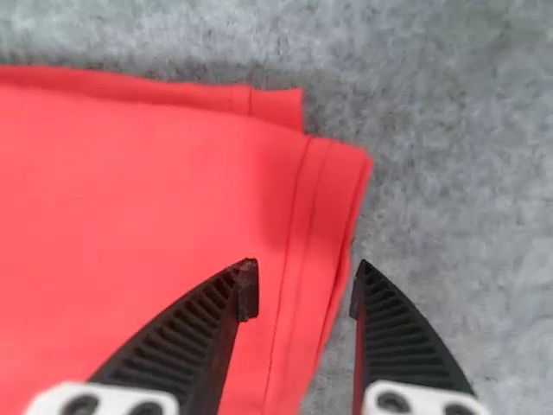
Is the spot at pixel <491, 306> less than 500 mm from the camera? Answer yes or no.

Yes.

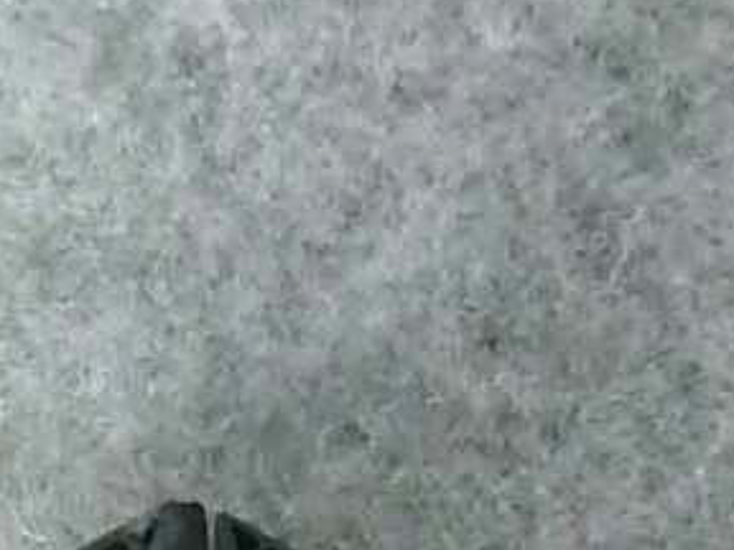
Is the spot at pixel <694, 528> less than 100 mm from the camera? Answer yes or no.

No.

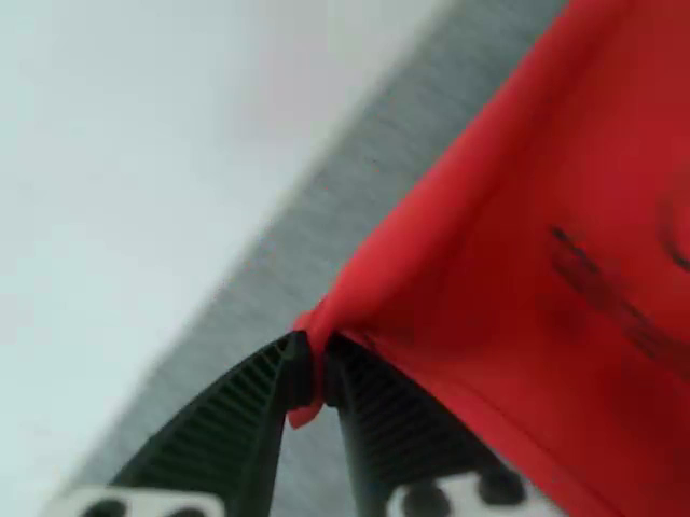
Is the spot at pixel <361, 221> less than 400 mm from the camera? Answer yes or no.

Yes.

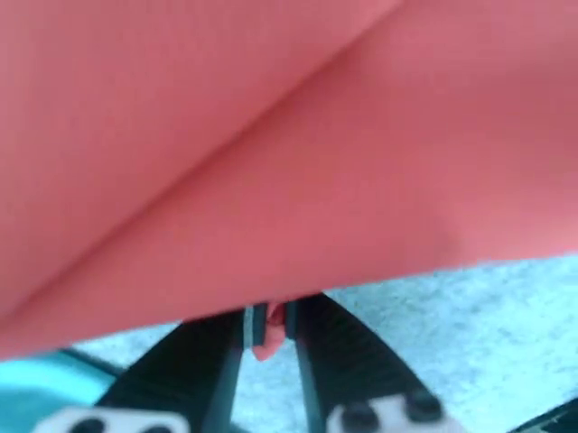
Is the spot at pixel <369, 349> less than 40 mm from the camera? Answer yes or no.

No.

